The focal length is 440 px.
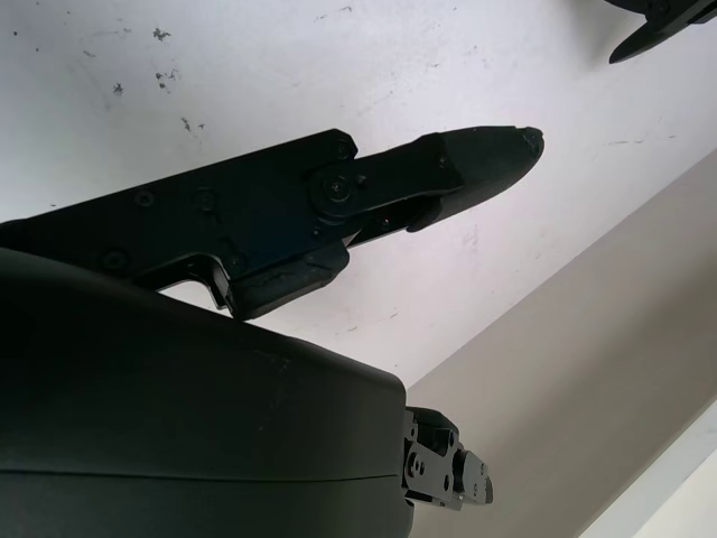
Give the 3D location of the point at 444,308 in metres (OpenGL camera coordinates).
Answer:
(0.089, -0.045, -0.516)

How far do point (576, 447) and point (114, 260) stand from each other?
2.222 feet

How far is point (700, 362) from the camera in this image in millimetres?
666

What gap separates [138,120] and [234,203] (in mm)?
166

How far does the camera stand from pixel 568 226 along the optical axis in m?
0.597

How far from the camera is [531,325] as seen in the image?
648mm

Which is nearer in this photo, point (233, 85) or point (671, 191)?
point (233, 85)

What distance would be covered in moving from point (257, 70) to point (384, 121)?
0.322 feet

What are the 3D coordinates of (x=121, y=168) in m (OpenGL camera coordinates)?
(-0.123, 0.050, -0.217)

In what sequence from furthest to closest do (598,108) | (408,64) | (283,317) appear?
(598,108) > (283,317) > (408,64)

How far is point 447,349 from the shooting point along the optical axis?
599 millimetres

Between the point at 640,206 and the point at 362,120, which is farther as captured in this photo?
the point at 640,206

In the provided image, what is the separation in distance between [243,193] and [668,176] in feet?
2.766

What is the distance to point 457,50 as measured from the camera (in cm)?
29.6

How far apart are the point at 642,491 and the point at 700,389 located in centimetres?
21.7

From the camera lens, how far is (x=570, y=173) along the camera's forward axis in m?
0.505

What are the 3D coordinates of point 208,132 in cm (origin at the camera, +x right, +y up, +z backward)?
(-8.4, 7.3, -23.2)

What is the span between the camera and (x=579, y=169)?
51.4 cm

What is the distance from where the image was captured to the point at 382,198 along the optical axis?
3.51 inches

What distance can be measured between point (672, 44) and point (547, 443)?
0.507 meters

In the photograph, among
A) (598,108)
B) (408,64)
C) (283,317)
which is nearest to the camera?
(408,64)

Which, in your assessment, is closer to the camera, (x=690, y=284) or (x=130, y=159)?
(x=130, y=159)

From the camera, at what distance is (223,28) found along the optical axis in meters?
0.205
